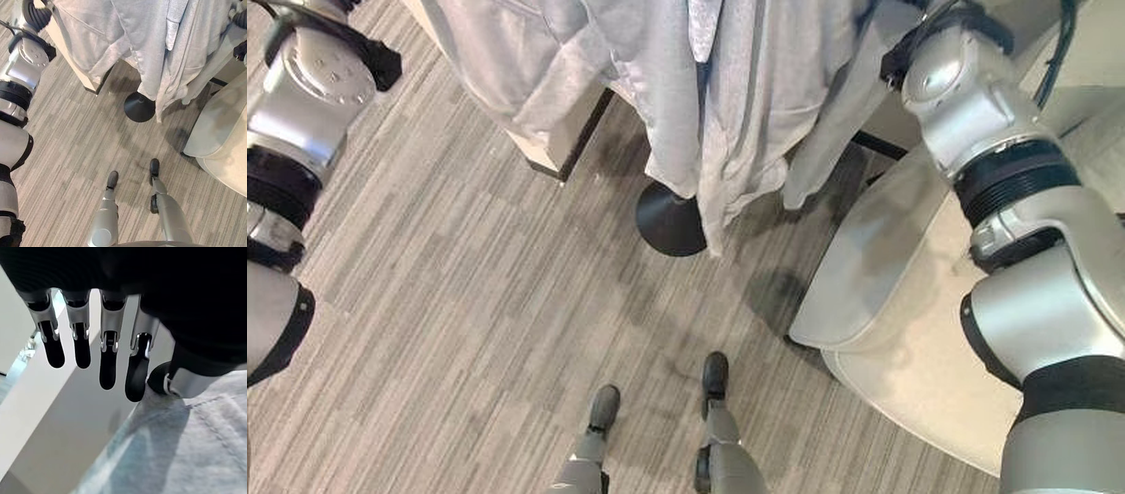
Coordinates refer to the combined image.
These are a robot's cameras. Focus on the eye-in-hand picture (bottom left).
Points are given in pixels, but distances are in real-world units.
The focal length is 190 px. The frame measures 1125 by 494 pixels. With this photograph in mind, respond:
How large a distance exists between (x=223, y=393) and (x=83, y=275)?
0.300 feet

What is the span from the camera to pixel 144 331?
119 mm

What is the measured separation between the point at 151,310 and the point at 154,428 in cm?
6.6

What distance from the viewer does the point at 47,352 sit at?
0.140 meters

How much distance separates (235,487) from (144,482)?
0.038 m

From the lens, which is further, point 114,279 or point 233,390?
point 233,390

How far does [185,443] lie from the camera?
0.317 feet

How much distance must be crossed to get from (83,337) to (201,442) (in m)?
0.104

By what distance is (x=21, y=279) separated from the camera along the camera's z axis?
7.3cm

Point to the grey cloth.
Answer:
(195,460)

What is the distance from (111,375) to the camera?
0.465 ft

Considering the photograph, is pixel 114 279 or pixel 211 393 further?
pixel 211 393

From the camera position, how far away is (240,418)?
0.097 metres

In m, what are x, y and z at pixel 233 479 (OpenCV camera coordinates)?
(0.046, 0.046, 0.081)

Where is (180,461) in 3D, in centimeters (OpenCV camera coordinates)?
(2.8, 4.4, 9.2)

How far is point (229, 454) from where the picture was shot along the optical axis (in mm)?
88

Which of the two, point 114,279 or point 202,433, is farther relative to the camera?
point 202,433

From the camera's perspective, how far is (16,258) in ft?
0.210
